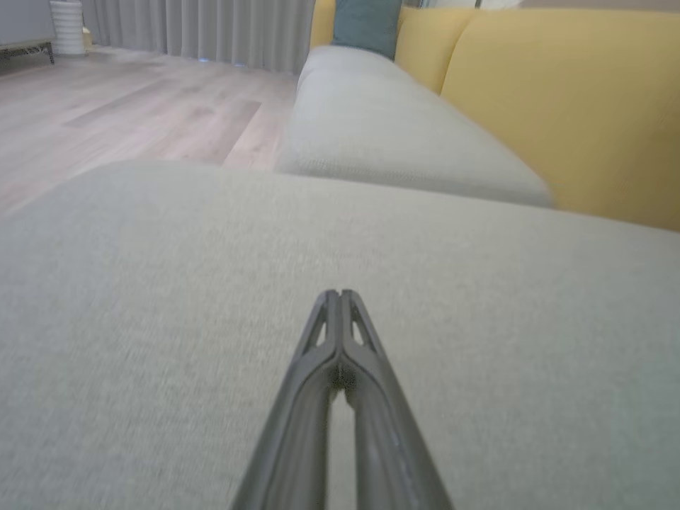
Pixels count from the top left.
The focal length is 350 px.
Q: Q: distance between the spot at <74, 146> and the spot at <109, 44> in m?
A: 2.718
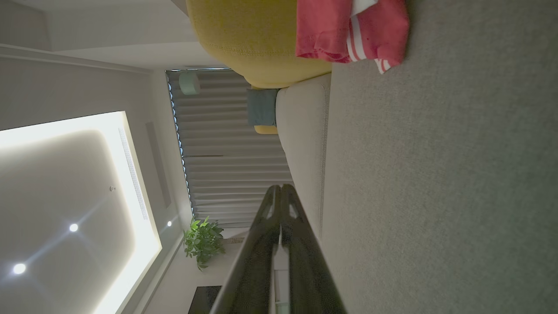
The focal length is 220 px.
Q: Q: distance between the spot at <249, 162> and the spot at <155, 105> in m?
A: 1.798
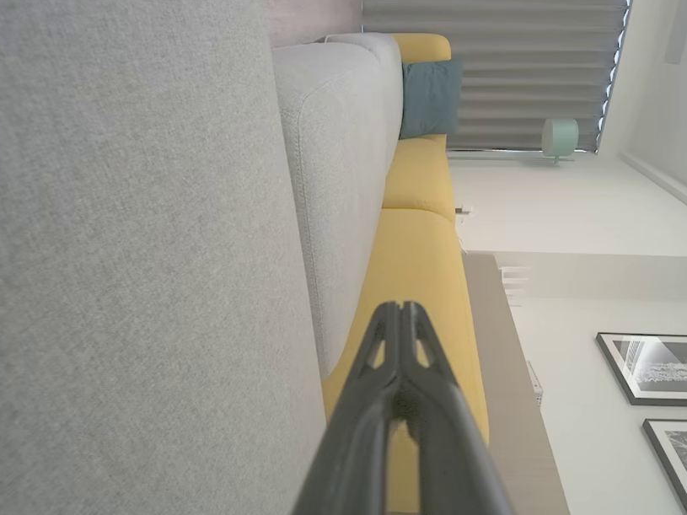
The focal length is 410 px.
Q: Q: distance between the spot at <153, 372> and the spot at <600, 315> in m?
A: 2.328
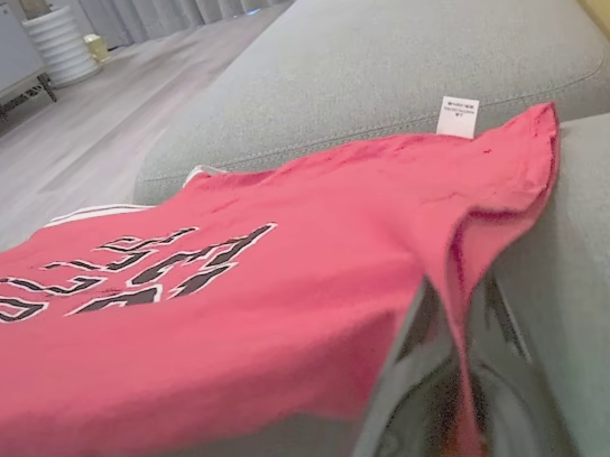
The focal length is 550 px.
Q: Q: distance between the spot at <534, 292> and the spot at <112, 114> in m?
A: 2.556
